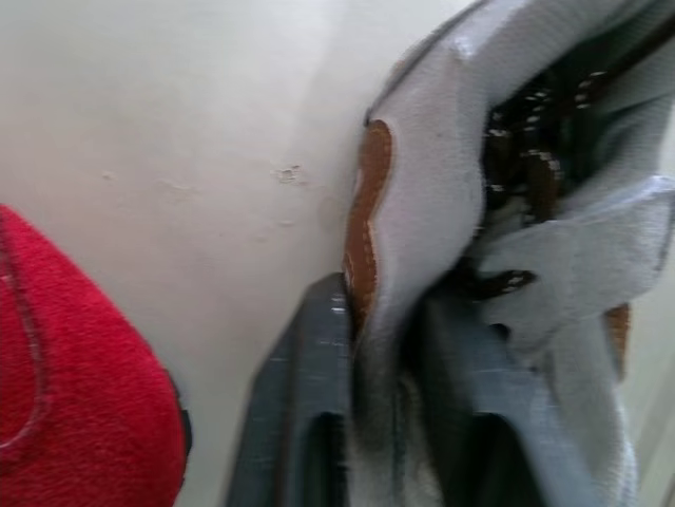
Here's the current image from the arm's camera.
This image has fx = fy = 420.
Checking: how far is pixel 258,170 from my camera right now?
about 9.8 cm
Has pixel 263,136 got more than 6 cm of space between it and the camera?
yes
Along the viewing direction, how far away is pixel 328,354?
about 6.5 cm
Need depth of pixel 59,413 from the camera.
about 7.8 cm
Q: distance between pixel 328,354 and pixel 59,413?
about 5.5 cm
